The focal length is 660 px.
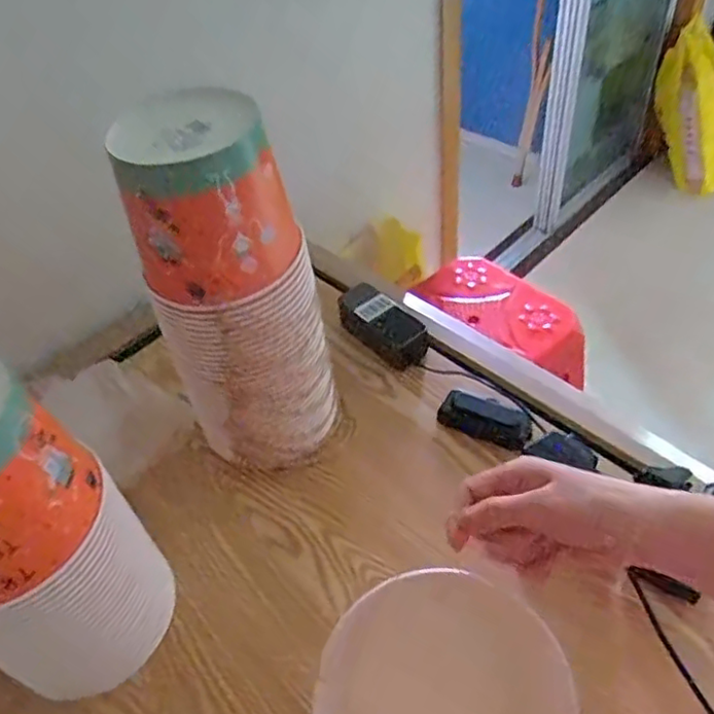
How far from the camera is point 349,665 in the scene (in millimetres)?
567

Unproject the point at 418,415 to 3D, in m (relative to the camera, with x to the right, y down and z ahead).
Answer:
(0.074, 0.071, 0.800)

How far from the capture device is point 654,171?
2.37m

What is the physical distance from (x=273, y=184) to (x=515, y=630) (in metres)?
0.45

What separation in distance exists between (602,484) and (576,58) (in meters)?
1.86

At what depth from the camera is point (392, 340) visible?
2.781 ft

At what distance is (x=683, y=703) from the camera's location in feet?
1.85

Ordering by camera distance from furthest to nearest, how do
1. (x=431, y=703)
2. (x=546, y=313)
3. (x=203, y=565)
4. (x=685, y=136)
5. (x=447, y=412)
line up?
(x=685, y=136)
(x=546, y=313)
(x=447, y=412)
(x=203, y=565)
(x=431, y=703)

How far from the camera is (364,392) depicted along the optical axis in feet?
2.71

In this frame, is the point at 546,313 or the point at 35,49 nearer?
the point at 35,49

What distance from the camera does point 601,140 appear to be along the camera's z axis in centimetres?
218.5

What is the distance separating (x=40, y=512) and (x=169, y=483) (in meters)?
0.29

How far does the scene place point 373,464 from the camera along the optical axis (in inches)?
29.94

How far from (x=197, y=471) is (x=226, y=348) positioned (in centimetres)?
21.7

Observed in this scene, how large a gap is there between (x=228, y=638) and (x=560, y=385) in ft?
1.60

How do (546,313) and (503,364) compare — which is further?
(546,313)

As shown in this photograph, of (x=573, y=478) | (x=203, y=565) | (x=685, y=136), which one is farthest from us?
(x=685, y=136)

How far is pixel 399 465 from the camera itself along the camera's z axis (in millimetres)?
754

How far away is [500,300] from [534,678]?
0.71 meters

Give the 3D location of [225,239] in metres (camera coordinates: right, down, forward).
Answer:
(-0.110, -0.098, 0.550)

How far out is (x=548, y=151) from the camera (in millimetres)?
2161

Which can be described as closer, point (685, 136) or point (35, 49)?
point (35, 49)

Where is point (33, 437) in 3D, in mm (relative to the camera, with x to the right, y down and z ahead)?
(-222, 56, 452)
